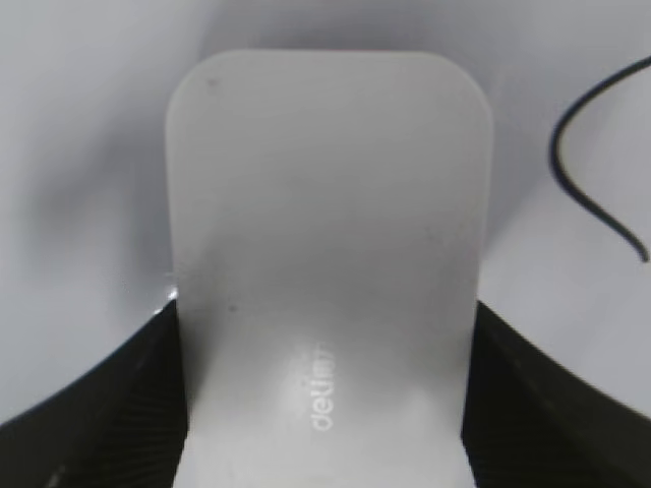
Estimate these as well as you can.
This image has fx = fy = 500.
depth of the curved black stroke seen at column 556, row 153 14.0 cm
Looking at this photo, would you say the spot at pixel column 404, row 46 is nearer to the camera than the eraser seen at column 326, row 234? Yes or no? no
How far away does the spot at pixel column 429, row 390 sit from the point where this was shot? 10.4 cm
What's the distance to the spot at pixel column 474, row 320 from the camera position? 10.1 cm
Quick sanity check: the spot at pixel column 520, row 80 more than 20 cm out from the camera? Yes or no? no
